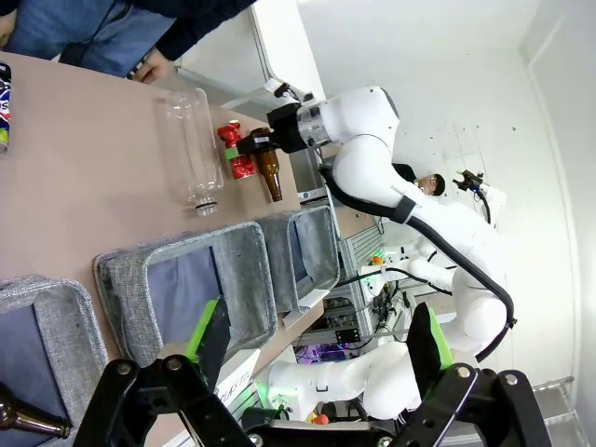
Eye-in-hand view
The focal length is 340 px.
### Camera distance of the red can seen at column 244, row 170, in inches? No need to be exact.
I'd say 29 in.

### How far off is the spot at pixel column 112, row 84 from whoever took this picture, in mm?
It's 480 mm away.

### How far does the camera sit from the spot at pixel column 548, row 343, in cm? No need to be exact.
Roughly 315 cm.

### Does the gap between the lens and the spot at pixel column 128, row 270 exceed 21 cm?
yes

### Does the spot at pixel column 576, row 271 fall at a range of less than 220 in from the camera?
yes

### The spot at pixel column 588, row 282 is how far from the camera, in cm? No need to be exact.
264 cm from the camera.

